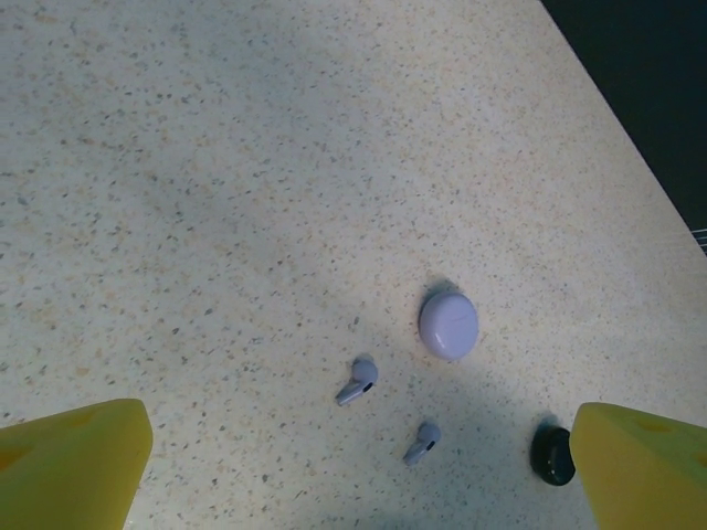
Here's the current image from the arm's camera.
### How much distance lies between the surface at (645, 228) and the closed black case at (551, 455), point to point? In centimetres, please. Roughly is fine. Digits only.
35

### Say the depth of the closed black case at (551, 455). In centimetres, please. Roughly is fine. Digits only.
36

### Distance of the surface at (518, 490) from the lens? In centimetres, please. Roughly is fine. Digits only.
36

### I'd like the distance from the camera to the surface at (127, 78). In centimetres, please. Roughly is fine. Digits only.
21

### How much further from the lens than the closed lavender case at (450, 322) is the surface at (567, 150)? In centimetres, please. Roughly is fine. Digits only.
15

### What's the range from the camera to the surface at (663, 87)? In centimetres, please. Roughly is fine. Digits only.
48

